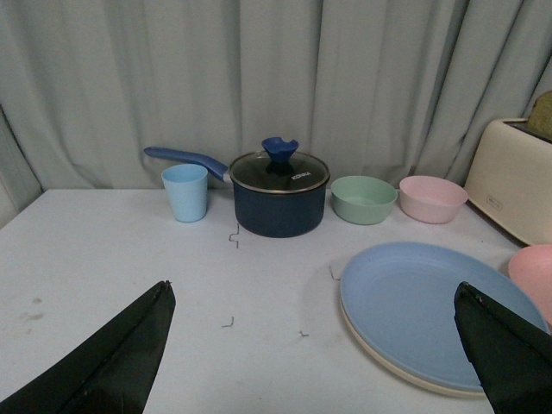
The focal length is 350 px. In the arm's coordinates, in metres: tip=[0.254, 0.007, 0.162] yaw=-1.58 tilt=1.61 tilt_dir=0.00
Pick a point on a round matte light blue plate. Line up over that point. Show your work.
Round matte light blue plate: at (399, 286)
Where the gripper would land: below the picture
Gap right in the picture ≈ 0.163 m
Gap up in the picture ≈ 0.278 m
Picture right, in the arm's axes = (cos(yaw), sin(yaw)) = (cos(-1.58), sin(-1.58)) = (-0.009, -1.000)
Picture up, in the arm's axes = (-sin(yaw), cos(yaw)) = (1.000, -0.009)
Move = gap right · picture right + gap up · picture up = 0.163 · (-0.009, -1.000) + 0.278 · (1.000, -0.009) = (0.277, -0.166) m
New position = tip + move = (0.254, 0.007) + (0.277, -0.166) = (0.531, -0.159) m
Length of the move = √(0.277² + (-0.166)²) = 0.323 m
Lined up before moving (within 0.02 m)? 0.323 ≥ 0.02, so no
